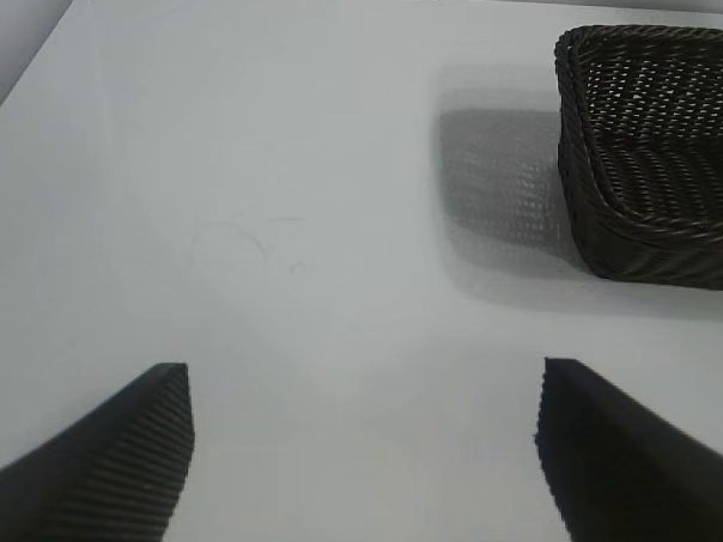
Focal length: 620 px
Q: How much more distant from the viewpoint is the spot at pixel (675, 345) than the spot at pixel (405, 513), in centimetres? A rough figure will do. Spell it out.
A: seven centimetres
Q: Please verify whether the lens is less than 40 centimetres from the spot at pixel (99, 12).
A: no
Q: The spot at pixel (405, 513) to the spot at pixel (254, 17), how far, in centimetres? A rough figure will do. Spell it out.
A: forty-nine centimetres
Q: Which one's nearer, the spot at pixel (669, 384) or the spot at pixel (254, 17)?
A: the spot at pixel (669, 384)
Q: How much further from the camera does the spot at pixel (524, 462) appear to be than the spot at pixel (160, 493), in centimetres? A rough figure will do. Spell it out.
A: twenty-four centimetres
Q: Distance of the spot at pixel (675, 345) relative to the spot at pixel (160, 493), in centimetres? A rough figure will do. Spell it out.
A: thirty-eight centimetres
